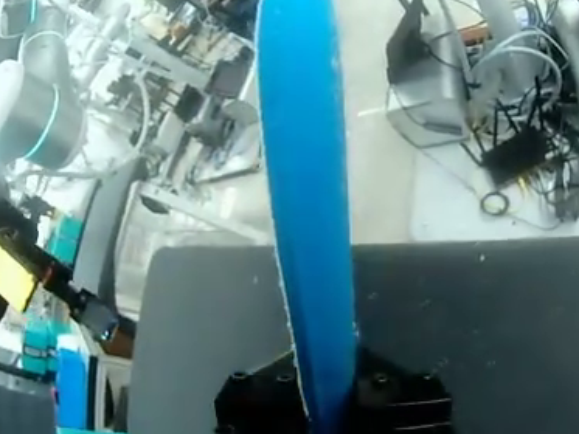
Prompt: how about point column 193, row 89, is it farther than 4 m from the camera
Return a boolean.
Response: False

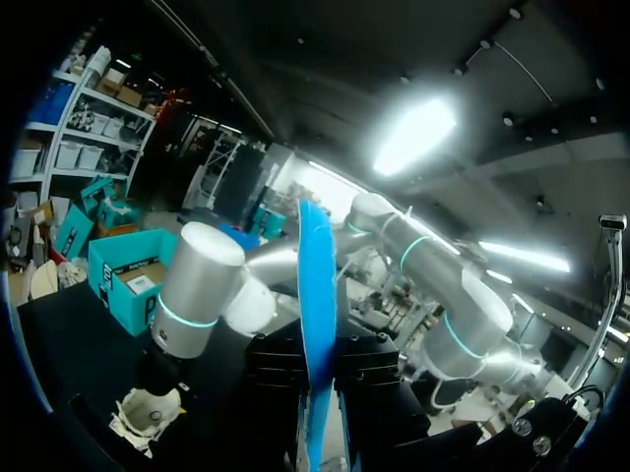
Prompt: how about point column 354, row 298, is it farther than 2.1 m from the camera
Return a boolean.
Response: True

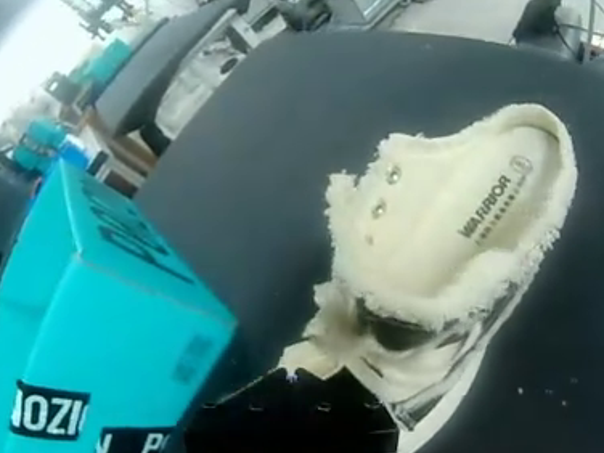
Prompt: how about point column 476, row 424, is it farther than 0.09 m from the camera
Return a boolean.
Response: True

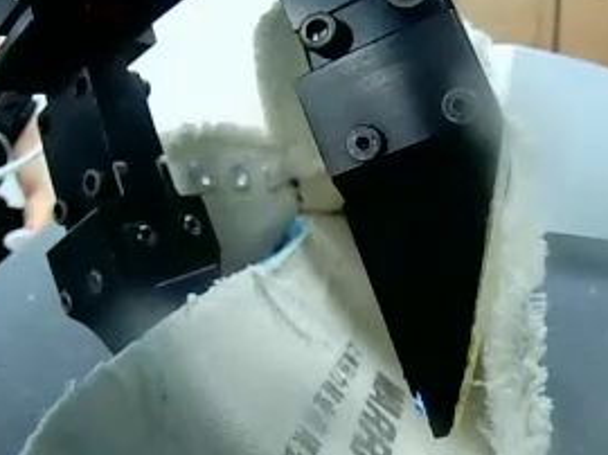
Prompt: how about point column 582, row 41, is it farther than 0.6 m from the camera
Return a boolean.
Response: True

